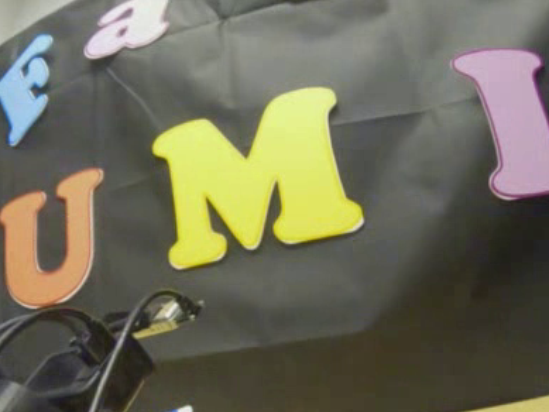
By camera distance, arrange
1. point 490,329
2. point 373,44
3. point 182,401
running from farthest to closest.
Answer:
point 373,44
point 182,401
point 490,329

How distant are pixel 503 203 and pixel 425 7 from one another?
503mm

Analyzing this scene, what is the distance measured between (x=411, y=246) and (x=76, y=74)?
38.03 inches

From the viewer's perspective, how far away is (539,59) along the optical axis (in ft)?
2.22

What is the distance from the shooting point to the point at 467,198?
2.171 feet

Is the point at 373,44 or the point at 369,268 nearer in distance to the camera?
the point at 369,268

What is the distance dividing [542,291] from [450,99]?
391 mm

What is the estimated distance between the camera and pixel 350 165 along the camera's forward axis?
30.03 inches

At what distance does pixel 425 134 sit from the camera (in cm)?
72.2

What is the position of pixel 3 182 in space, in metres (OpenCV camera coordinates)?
(-0.708, -0.126, 1.046)

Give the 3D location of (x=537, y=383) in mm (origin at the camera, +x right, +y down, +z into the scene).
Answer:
(419, 299, 583)

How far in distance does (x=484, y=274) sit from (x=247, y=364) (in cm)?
42.1

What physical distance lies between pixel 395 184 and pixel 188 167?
15.30 inches

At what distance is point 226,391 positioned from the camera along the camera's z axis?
707mm

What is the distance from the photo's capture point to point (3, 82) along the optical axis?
1206mm

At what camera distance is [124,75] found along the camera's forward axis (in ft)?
3.31

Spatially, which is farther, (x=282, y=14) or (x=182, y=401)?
(x=282, y=14)

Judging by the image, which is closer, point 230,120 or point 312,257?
point 312,257

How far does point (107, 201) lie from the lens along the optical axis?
2.973 feet

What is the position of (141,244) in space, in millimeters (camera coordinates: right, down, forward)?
(-253, 73, 846)

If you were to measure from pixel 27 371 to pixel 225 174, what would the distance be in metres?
0.63

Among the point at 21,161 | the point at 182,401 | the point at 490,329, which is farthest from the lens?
the point at 21,161

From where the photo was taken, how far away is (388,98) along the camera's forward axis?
0.78m
